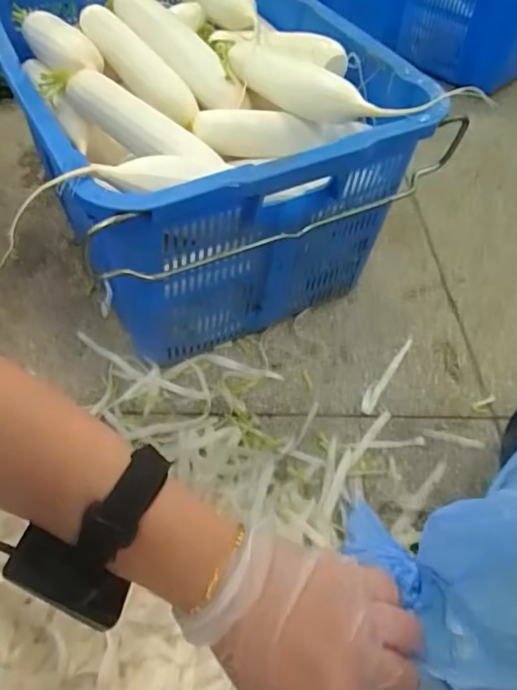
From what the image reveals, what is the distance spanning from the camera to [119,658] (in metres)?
0.55

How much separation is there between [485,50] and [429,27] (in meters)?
0.16

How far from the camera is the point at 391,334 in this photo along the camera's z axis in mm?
931

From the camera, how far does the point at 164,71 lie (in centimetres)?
77.3

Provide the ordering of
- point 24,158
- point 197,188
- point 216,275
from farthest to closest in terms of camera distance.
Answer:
point 24,158 > point 216,275 > point 197,188

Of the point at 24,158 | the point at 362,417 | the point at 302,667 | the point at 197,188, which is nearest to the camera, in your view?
the point at 302,667

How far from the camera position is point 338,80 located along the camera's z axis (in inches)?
27.22

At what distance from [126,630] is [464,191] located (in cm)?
98.9

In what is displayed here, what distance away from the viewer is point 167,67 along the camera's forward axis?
77.4cm

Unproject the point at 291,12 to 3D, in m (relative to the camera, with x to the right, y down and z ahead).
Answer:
(0.057, -0.575, 0.893)

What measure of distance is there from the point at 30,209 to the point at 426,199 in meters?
0.79

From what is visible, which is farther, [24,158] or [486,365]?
[24,158]

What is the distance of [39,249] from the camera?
3.193 ft

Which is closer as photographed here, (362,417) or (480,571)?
(480,571)

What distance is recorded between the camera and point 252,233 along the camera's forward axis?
0.68 m

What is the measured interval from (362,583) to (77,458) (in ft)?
0.57

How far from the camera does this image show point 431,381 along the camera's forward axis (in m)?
0.89

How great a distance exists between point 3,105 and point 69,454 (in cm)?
124.4

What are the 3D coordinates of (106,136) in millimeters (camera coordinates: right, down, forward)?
(-205, -283, 703)

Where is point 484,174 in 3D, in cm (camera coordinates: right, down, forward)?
(48.0, -37.2, 119.1)

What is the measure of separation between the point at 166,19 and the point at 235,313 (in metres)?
0.47

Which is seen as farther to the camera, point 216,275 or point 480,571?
point 216,275

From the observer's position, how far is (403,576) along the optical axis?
0.39 metres
